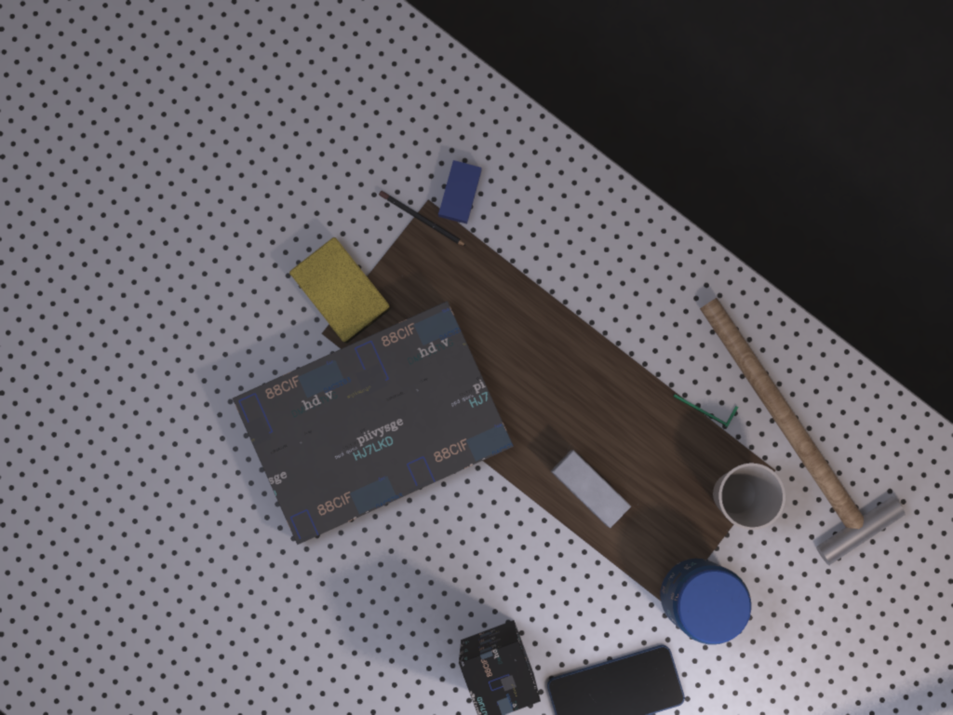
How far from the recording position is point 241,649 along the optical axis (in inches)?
70.15

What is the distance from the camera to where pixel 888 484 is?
1793 mm

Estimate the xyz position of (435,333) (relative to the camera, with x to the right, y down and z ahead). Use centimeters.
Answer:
(-4.9, -2.8, 175.4)

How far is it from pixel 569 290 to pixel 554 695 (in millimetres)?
491

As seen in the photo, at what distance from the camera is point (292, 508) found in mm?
1740

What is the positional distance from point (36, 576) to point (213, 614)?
8.65 inches

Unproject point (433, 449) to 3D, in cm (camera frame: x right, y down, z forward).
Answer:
(-5.1, 10.8, 174.4)

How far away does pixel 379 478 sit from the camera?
174.2 cm

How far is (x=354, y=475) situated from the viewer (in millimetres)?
1743

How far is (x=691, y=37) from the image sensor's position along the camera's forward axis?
2.536 meters

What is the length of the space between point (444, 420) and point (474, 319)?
139 millimetres

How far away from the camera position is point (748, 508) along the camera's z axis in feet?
5.854

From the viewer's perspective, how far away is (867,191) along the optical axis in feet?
8.261

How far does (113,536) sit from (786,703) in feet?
2.753
